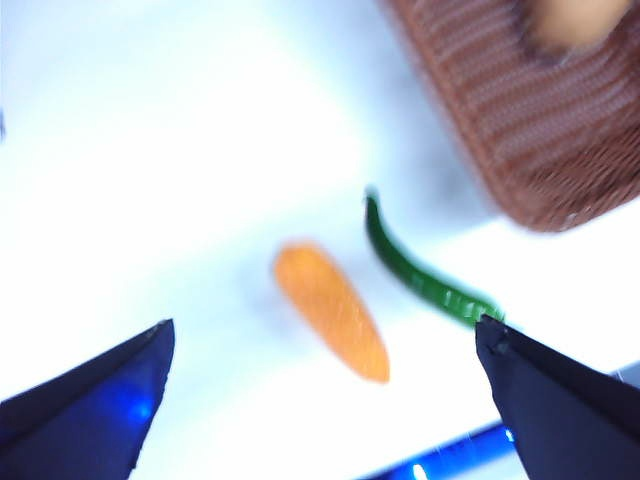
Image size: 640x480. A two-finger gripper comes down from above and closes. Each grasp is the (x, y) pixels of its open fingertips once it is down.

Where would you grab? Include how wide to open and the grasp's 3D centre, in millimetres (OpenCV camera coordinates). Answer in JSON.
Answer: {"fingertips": [[299, 336], [365, 287]], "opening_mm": 67, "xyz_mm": [4, 59, 372]}

